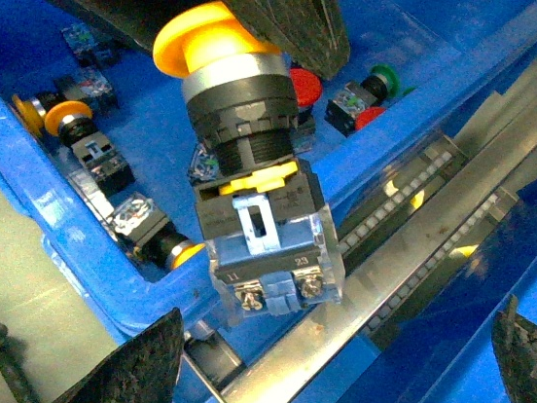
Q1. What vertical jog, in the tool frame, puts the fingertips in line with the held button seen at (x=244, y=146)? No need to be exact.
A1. 4 cm up

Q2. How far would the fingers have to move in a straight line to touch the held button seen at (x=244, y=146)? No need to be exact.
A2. 5 cm

